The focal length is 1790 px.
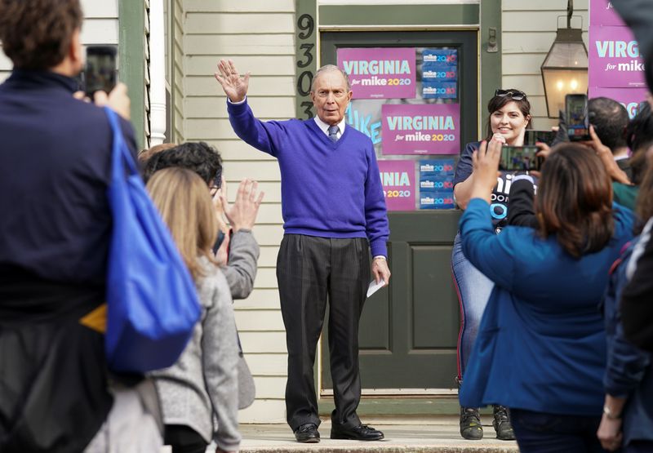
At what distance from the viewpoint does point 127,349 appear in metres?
4.26

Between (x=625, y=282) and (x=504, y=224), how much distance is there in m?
4.33

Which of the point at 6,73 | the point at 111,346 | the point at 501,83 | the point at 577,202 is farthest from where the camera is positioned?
the point at 501,83

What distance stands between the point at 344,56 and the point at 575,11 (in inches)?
64.2

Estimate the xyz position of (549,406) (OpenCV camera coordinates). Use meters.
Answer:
(0.71, 0.57, 5.71)

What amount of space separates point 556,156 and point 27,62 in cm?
201

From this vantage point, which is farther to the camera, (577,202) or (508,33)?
(508,33)

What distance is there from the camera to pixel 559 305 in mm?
5724

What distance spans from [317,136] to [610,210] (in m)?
4.33

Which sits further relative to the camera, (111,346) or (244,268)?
(244,268)

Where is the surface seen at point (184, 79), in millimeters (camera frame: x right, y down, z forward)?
(-981, -1012, 12347)

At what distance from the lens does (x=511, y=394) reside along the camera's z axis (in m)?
5.83

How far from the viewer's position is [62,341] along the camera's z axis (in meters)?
4.21

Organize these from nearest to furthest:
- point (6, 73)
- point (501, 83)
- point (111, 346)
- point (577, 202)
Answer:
point (111, 346), point (577, 202), point (6, 73), point (501, 83)

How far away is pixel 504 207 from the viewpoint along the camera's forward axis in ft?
30.3

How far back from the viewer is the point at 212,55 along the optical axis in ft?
40.6

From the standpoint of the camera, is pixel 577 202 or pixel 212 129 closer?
pixel 577 202

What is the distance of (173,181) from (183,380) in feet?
2.13

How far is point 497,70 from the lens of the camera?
40.1 ft

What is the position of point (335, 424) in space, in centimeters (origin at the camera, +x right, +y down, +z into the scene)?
(5, 107, 975)

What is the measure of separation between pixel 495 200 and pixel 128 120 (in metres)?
4.91

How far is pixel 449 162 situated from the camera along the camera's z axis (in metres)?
12.5

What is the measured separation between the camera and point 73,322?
4.25 m
